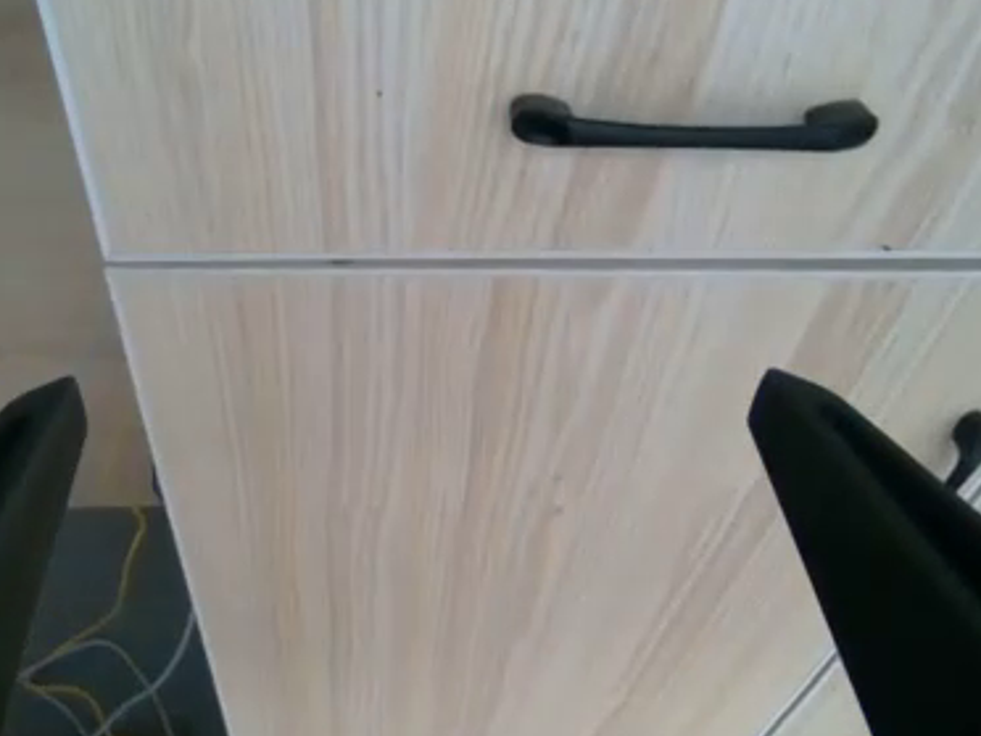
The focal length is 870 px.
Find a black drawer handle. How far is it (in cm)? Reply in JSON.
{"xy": [697, 138], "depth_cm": 33.1}
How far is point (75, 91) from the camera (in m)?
0.313
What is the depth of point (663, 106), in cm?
33.4
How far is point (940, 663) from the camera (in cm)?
8.5
